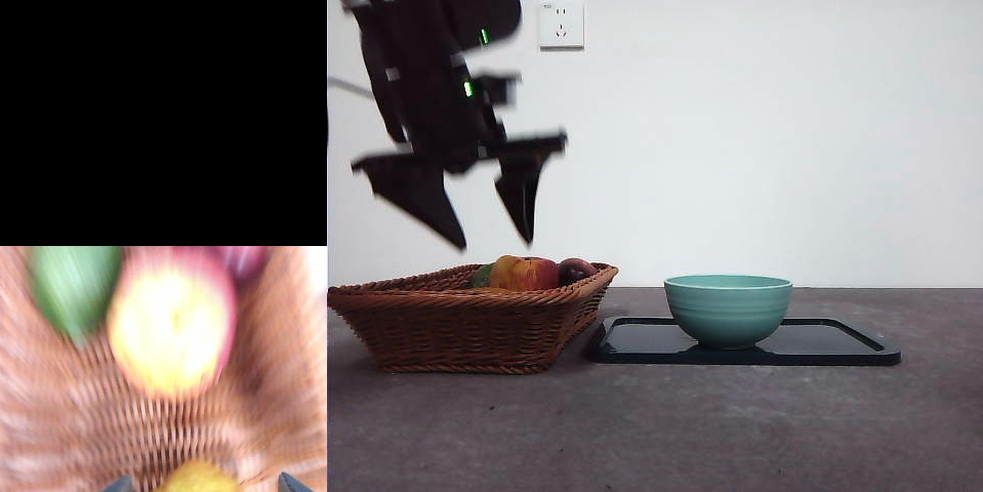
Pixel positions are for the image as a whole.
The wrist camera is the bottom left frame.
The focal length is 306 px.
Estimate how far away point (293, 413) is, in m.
0.198
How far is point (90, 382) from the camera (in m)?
0.220
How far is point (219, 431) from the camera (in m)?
0.223
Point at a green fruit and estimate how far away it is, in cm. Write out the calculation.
Location: (74, 283)
Opposite edges: (33, 295), (110, 295)
Apparent span = 110 - 33 = 77 px
Actual span ≈ 4.6 cm
Distance from the camera = focal length · actual span / apparent span = 306 · 4.6 / 77 = 18.3 cm
